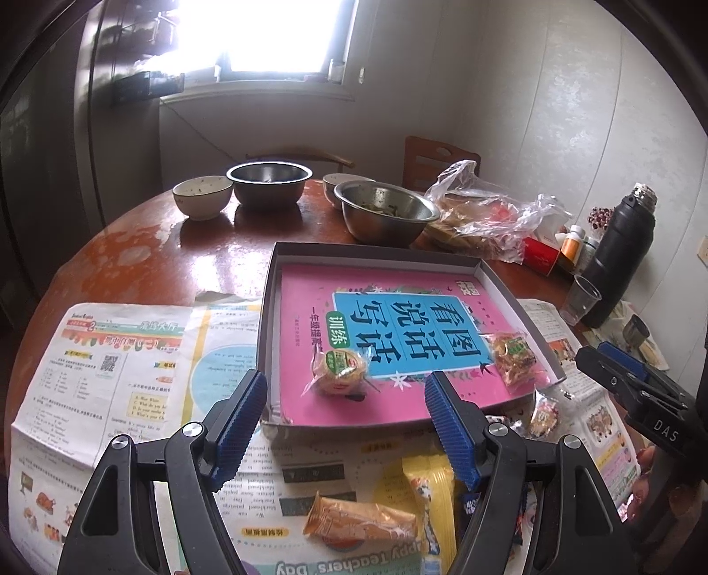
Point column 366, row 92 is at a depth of 39.8 inches.
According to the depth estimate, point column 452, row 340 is 11.1 inches from the camera.
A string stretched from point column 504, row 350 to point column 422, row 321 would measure 3.8 inches.
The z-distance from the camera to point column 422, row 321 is 11.6 inches.
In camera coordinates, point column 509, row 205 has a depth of 15.8 inches.
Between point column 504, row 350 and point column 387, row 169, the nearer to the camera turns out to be point column 504, row 350.
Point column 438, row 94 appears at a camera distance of 41.8 inches.
